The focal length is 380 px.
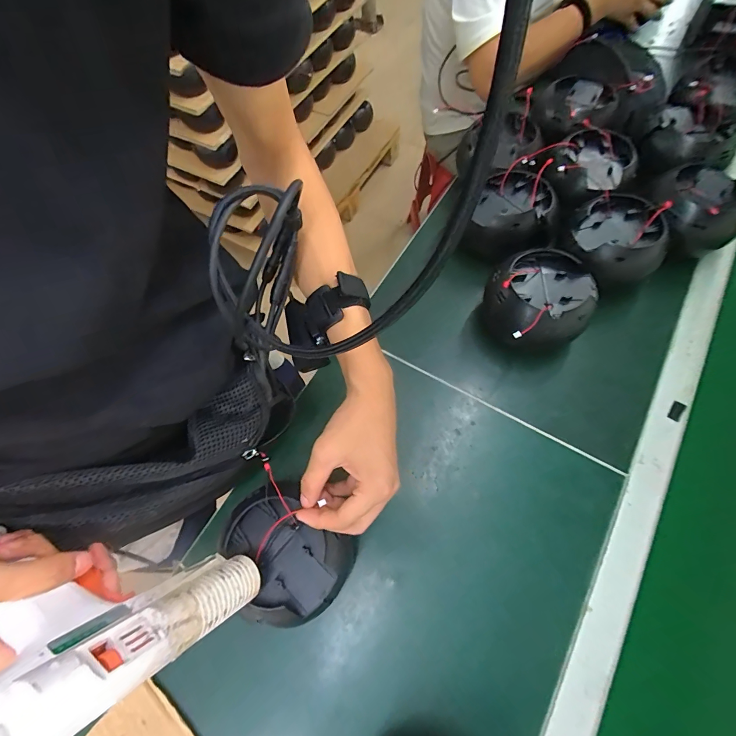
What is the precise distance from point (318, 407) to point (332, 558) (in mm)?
202

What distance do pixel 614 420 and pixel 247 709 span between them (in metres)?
0.507

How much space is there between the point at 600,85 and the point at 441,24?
38.3 centimetres

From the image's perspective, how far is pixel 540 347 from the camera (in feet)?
1.559

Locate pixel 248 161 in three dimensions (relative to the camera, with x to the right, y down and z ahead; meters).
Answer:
(-0.112, -0.195, 0.353)

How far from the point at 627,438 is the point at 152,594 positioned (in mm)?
498

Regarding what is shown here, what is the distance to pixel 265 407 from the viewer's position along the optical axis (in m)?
0.336

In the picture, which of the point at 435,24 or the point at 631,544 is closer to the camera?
the point at 631,544

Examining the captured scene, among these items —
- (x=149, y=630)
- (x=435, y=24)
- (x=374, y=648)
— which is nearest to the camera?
(x=149, y=630)

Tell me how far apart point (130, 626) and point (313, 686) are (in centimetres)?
23.5

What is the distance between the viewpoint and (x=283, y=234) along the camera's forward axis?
1.019ft

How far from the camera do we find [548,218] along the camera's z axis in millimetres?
505

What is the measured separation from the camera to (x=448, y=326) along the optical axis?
0.524 metres

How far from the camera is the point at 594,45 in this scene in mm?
707

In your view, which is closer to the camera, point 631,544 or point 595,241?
point 631,544

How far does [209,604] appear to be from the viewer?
0.905ft

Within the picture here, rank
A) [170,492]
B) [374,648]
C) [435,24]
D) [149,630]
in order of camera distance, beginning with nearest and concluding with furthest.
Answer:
[149,630], [170,492], [374,648], [435,24]

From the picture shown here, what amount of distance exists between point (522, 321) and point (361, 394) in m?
0.245

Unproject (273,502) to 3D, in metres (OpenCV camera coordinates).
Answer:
(-0.095, 0.135, 0.375)

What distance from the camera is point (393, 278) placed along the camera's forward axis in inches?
27.45

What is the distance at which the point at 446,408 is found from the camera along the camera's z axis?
0.488 metres

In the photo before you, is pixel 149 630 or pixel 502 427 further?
pixel 502 427

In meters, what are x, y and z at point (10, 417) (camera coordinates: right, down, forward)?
(-0.205, 0.029, 0.215)
